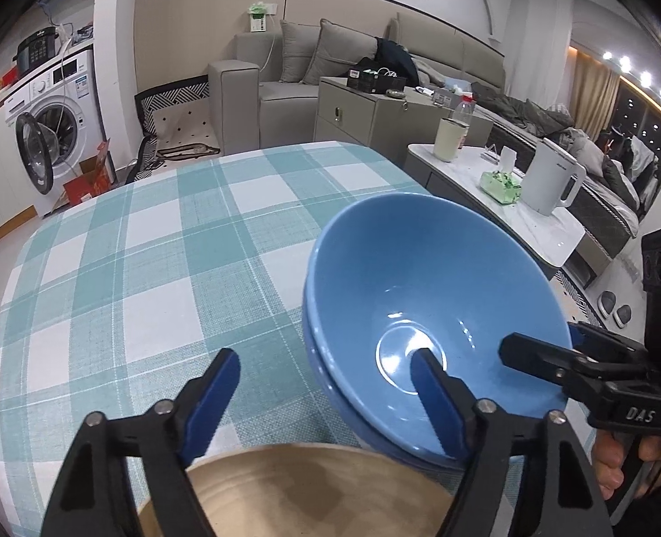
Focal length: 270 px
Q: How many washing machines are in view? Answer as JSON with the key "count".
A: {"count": 1}
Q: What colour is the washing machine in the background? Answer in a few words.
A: White
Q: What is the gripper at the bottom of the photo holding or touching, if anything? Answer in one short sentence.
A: One of its jaws is at the rim of a blue bowl, which is stacked with another bowl.
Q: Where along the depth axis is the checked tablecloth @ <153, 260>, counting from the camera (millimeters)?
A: 244 millimeters
